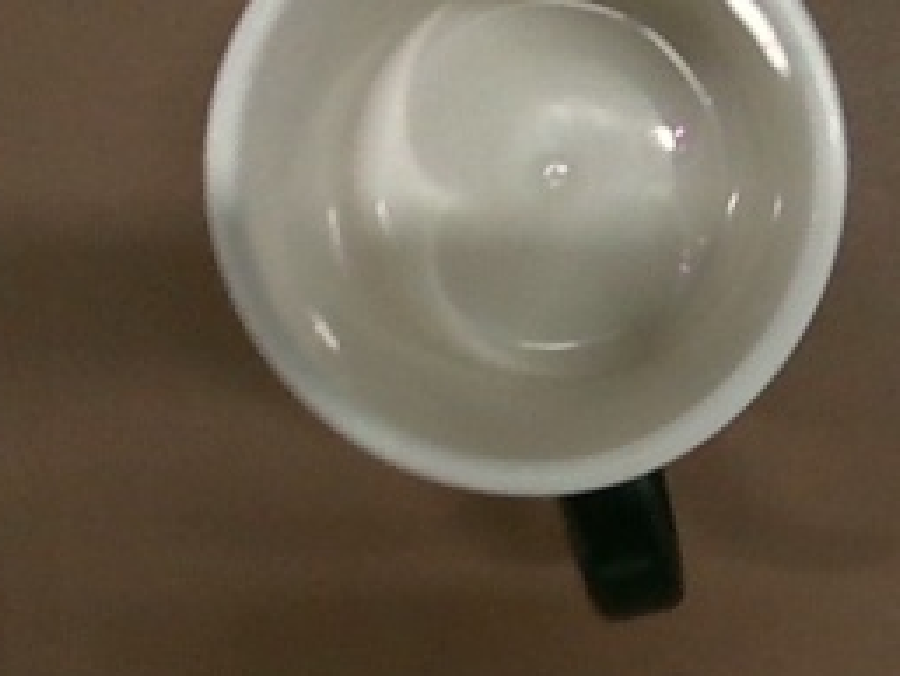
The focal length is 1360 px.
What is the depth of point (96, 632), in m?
0.305
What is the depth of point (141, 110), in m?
0.286
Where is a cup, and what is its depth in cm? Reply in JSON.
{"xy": [530, 117], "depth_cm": 28.1}
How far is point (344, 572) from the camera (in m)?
0.301
